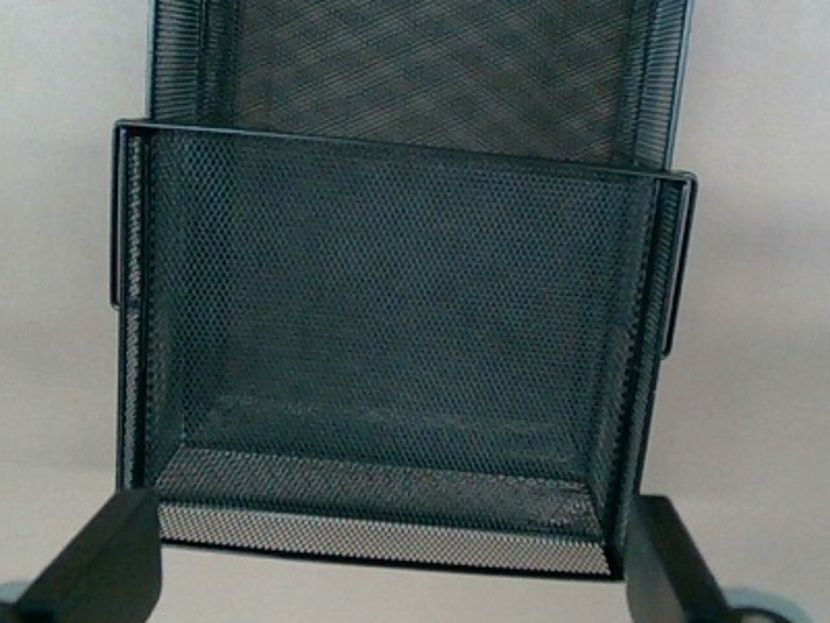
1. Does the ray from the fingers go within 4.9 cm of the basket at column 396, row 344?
No.
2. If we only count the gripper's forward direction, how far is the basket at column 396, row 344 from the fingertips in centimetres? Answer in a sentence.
Along the gripper's pointing direction, the basket at column 396, row 344 lies ahead of the fingertips by 34.1 cm.
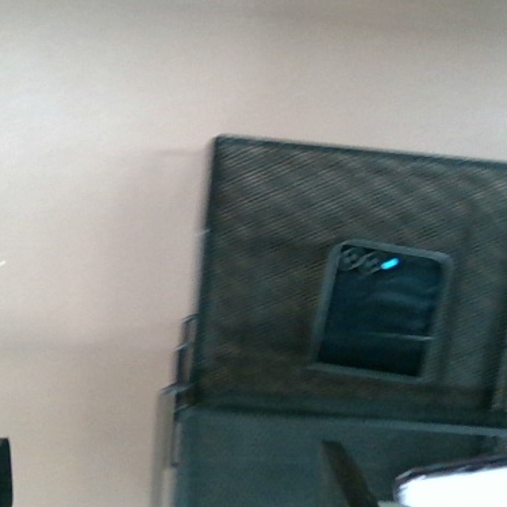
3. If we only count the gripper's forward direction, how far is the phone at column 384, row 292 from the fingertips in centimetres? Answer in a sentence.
Along the gripper's pointing direction, the phone at column 384, row 292 lies ahead of the fingertips by 16.2 cm.
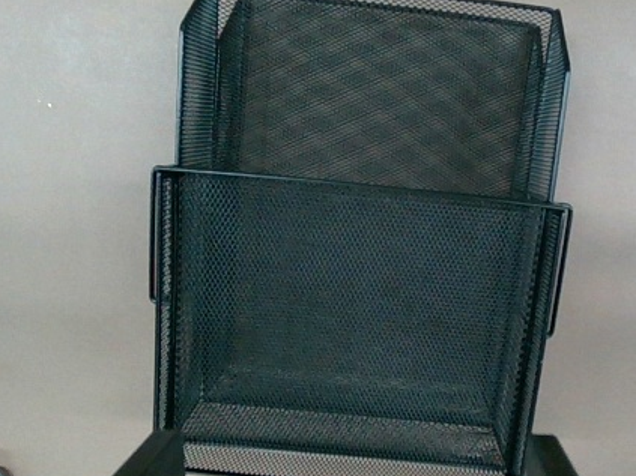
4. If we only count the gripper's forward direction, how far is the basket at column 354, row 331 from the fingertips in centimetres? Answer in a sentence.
Along the gripper's pointing direction, the basket at column 354, row 331 lies ahead of the fingertips by 34.3 cm.
